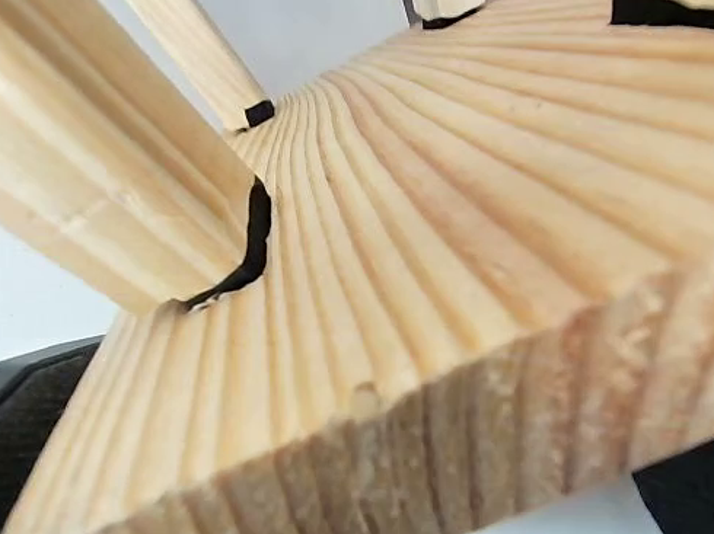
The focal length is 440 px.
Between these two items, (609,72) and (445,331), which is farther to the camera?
(609,72)

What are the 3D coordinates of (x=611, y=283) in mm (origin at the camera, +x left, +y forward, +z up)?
(-20, 36, -1)

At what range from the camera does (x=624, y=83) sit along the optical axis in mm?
61

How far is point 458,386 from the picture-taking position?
0.038m

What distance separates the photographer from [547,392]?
0.129 feet

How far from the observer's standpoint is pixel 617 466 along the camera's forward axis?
0.045 metres

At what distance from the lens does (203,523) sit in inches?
1.58

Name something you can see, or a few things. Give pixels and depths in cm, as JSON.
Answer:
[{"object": "board", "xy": [456, 294], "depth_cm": 4.4}]

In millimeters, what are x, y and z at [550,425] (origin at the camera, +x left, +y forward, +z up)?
(-18, 41, -15)

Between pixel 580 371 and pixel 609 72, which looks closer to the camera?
pixel 580 371

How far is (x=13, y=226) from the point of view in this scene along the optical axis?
1.98 inches

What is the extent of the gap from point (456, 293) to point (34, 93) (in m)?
0.047

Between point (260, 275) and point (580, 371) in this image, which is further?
point (260, 275)

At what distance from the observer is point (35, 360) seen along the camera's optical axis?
0.205 feet

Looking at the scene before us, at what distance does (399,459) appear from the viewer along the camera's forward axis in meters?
0.041

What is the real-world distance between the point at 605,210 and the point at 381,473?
33mm

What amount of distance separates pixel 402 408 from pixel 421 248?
0.021 metres

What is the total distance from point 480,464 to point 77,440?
45mm
